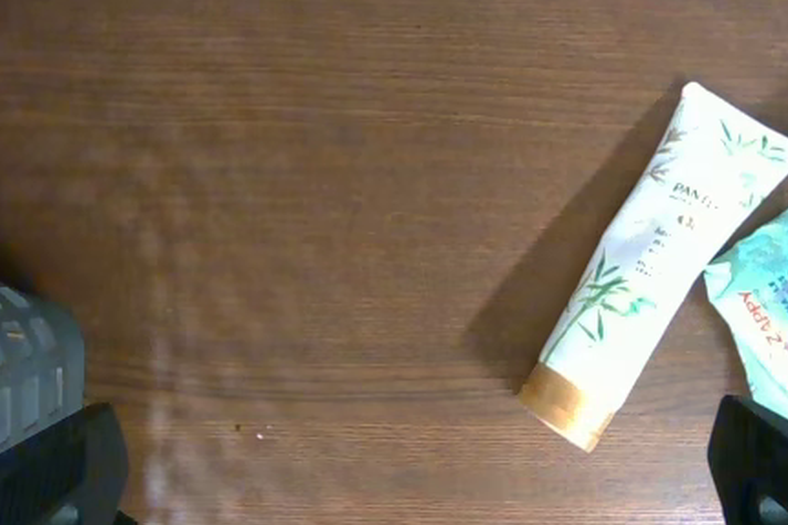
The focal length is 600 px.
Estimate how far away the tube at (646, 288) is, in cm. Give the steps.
Physical span ≈ 20.8 cm
Opposite edges: (561, 432), (748, 117)
Span in pixels = √((748 - 561)² + (432 - 117)²) = 366 px
Distance from the camera = focal length · physical span / span in pixels = 600 · 20.8 / 366 = 34.1 cm
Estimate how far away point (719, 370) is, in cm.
35.3
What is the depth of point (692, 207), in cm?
32.4
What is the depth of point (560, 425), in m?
0.313
